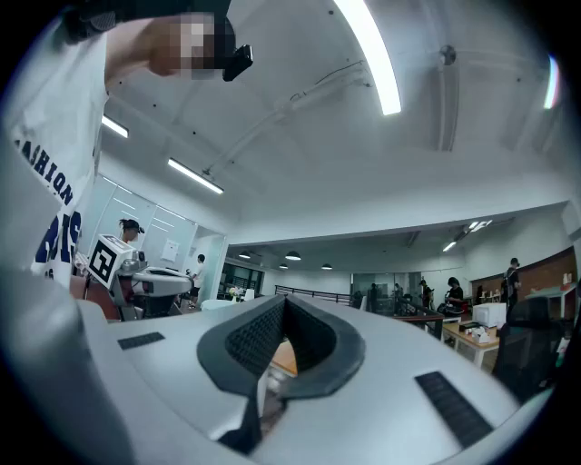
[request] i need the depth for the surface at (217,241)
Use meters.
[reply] It's roughly 4.206 m from the lens.
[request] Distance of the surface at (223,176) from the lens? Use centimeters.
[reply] I'd say 352.9 cm.
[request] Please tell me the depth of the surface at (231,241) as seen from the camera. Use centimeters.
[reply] Around 412.3 cm.
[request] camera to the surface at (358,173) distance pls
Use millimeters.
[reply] It's 2407 mm away.
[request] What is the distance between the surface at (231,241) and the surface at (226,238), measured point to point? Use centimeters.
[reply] Around 18.9 cm.
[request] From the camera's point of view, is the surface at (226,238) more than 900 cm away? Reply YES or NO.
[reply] NO
